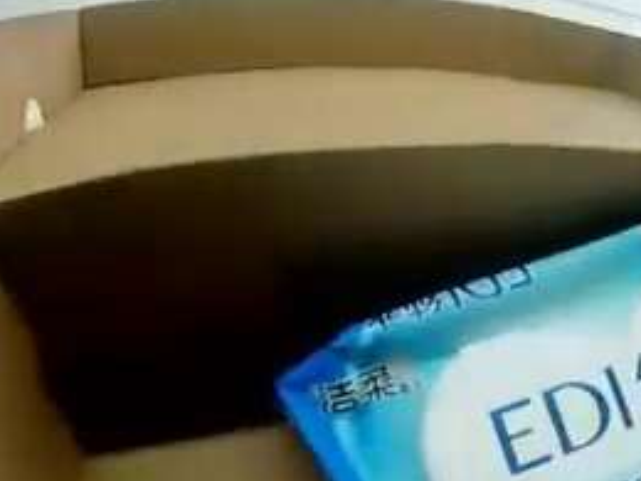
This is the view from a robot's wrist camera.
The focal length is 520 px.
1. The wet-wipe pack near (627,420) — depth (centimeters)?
~10.6 centimeters
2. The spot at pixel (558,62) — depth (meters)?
~0.268 meters
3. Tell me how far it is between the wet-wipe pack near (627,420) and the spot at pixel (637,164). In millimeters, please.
~72 millimeters
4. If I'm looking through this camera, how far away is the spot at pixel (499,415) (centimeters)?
~11.1 centimeters
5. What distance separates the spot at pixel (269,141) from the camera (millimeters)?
~107 millimeters
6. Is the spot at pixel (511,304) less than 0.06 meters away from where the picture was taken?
no
